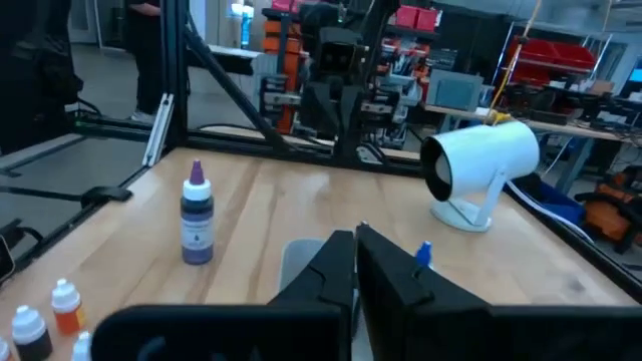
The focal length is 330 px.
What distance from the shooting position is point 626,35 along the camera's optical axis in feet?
13.961

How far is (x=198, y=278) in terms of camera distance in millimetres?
345

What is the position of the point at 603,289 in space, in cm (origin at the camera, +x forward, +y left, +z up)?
(43.7, -37.9, -14.2)

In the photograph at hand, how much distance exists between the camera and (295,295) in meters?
0.061

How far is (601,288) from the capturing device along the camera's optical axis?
0.439 metres

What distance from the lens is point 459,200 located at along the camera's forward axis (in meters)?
0.574

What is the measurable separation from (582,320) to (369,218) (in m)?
0.487

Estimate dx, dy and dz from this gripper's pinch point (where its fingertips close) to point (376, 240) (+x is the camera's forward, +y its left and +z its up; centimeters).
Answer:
(-1.7, -0.4, 0.3)

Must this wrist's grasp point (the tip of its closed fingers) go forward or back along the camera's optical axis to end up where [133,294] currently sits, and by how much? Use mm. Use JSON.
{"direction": "forward", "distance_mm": 203}

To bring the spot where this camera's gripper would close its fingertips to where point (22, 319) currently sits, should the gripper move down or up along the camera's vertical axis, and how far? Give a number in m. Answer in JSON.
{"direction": "down", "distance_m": 0.077}

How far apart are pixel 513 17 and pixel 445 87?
11.043 ft

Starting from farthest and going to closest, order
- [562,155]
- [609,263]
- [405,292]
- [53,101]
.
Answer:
[562,155]
[53,101]
[609,263]
[405,292]

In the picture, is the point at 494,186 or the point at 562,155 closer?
the point at 494,186

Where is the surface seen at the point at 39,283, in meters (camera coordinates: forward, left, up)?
(0.306, 0.271, -0.094)

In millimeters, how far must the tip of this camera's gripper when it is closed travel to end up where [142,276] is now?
309

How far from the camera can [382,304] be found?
0.243 ft

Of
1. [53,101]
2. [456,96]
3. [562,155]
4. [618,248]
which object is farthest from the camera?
[562,155]

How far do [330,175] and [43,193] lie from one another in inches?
83.50

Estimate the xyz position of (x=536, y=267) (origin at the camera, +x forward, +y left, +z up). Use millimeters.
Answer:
(461, -303, -118)

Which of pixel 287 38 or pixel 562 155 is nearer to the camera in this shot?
pixel 287 38

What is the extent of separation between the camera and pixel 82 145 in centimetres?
270.2

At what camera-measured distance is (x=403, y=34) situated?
6.961 ft

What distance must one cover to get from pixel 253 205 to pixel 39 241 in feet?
0.834

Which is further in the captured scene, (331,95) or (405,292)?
(331,95)

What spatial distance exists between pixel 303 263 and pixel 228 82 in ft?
1.504

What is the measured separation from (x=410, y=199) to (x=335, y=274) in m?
0.560

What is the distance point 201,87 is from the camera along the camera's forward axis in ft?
12.636
